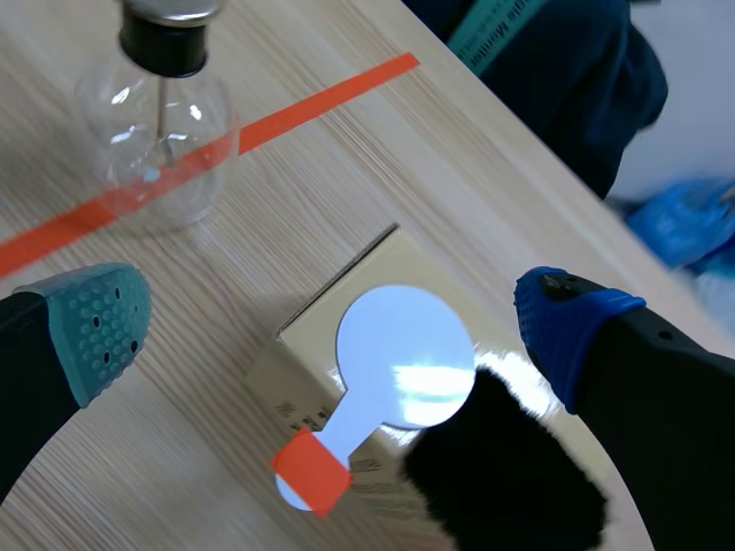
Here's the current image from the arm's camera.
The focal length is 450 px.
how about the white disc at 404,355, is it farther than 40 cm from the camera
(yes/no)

No.

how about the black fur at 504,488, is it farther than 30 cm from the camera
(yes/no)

No.

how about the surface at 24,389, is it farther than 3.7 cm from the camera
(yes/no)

Yes.

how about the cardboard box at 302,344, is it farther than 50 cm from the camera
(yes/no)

No.

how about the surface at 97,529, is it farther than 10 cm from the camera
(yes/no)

Yes.

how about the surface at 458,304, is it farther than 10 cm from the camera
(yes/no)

Yes.

